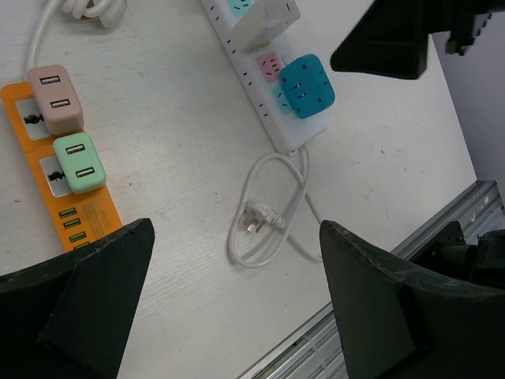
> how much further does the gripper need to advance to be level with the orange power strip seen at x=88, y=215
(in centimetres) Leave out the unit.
6.9
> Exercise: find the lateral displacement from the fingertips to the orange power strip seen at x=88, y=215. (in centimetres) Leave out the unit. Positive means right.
-13.0
